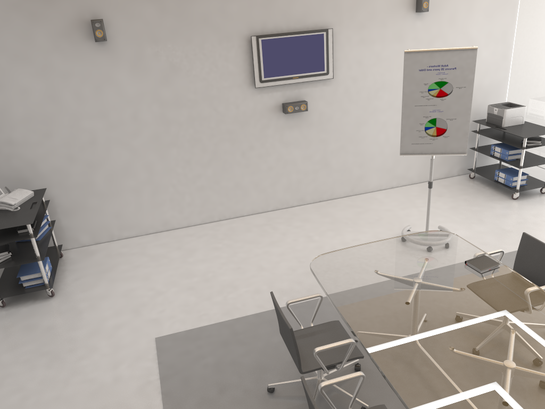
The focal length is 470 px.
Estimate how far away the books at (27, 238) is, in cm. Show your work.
Edge pixels: (17, 241), (49, 221)
Real size ≈ 40.8 cm
Size in the image = √((49 − 17)² + (241 − 221)²) = 38 px
Distance from the camera = focal length × real size / size in the image = 470 × 40.8 / 38 = 504.6 cm
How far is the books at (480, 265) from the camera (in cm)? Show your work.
Edge pixels: (465, 262), (499, 264)
Real size ≈ 25.7 cm
Size in the image = √((499 − 465)² + (264 − 262)²) = 34 px
Distance from the camera = focal length × real size / size in the image = 470 × 25.7 / 34 = 355.3 cm
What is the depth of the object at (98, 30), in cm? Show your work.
Edge pixels: (96, 19), (101, 41)
Real size ≈ 23.7 cm
Size in the image = √((101 − 96)² + (41 − 19)²) = 23 px
Distance from the camera = focal length × real size / size in the image = 470 × 23.7 / 23 = 484.3 cm
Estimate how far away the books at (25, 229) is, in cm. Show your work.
Edge pixels: (17, 231), (36, 223)
Real size ≈ 20.9 cm
Size in the image = √((36 − 17)² + (231 − 223)²) = 21 px
Distance from the camera = focal length × real size / size in the image = 470 × 20.9 / 21 = 467.8 cm
